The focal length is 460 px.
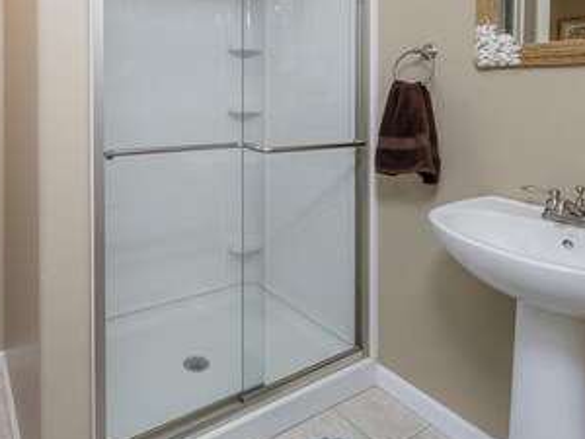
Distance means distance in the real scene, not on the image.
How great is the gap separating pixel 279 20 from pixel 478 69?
942mm

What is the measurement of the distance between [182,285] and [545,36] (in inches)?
72.4

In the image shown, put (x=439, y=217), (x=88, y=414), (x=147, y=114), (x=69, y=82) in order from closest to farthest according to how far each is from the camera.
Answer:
1. (x=69, y=82)
2. (x=88, y=414)
3. (x=439, y=217)
4. (x=147, y=114)

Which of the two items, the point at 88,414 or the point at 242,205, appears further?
the point at 242,205

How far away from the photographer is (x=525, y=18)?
146 centimetres

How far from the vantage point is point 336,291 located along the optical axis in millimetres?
2233

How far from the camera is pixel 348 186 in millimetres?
2094

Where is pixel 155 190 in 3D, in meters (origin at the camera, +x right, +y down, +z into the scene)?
(-0.67, -0.15, 2.11)

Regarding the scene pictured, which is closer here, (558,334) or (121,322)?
(558,334)

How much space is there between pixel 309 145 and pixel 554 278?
3.64ft

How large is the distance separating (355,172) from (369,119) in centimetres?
24

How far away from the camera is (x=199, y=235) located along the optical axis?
7.73ft

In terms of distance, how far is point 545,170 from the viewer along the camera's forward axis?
1.51 metres

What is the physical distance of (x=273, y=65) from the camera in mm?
2121

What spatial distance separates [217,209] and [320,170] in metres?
0.58

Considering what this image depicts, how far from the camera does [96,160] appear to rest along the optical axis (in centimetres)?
114

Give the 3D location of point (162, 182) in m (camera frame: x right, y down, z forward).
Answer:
(-0.64, -0.19, 2.12)

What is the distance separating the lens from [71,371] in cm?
115

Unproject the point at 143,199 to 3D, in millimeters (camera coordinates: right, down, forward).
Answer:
(-718, -104, 2086)

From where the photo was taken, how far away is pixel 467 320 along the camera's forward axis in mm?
1795

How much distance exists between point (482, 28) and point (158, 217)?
1.57 meters

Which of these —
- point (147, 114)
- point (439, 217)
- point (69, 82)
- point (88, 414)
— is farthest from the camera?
point (147, 114)

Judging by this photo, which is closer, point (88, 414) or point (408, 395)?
point (88, 414)
